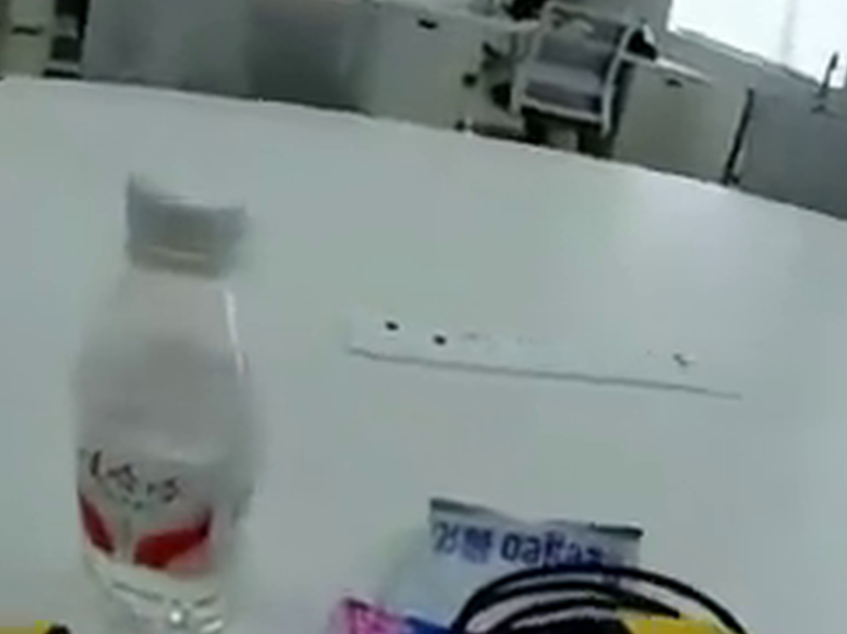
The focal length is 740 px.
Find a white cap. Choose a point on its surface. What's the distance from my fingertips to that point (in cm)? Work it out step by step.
Where the fingertips would meet: pixel (322, 590), depth ≈ 12.4 cm
White cap: pixel (180, 232), depth ≈ 17.0 cm
Forward = object depth - fingertip depth = 17.0 - 12.4 = 4.6 cm
Right of the fingertips ≈ -3.4 cm
Down from the fingertips ≈ -6.7 cm
Straight-line distance = √(forward² + right² + down²) = √(4.6² + (-3.4)² + (-6.7)²) = 8.8 cm
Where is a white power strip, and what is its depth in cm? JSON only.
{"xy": [379, 338], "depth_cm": 47.4}
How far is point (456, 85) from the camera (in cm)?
307.3
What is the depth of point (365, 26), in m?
1.055
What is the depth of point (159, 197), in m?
0.169
